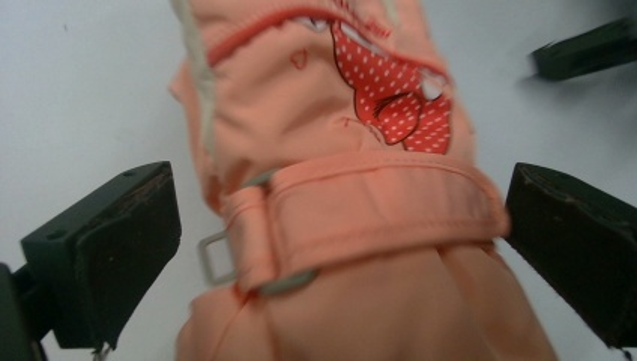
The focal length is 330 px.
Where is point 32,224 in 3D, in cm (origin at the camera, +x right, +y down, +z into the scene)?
(-13.8, 2.1, 15.5)

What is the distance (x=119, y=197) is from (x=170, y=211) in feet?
0.049

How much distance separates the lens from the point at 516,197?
81mm

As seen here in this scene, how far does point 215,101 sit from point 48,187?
0.408ft

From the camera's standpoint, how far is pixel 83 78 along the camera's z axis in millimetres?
180

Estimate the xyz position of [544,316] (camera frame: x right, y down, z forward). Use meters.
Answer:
(0.105, 0.063, 0.151)

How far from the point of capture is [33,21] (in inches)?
7.48

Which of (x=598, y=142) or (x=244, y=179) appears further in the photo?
(x=598, y=142)

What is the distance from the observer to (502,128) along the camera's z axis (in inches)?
7.04

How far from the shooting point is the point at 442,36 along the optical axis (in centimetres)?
19.4

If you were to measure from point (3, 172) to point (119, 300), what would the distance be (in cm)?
16.0

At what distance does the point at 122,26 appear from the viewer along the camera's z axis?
0.626ft

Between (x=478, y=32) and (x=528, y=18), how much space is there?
0.118 ft

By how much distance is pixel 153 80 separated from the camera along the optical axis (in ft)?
0.596

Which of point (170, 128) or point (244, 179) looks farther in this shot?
point (170, 128)

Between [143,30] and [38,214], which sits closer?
[38,214]

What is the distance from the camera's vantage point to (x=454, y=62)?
0.189m
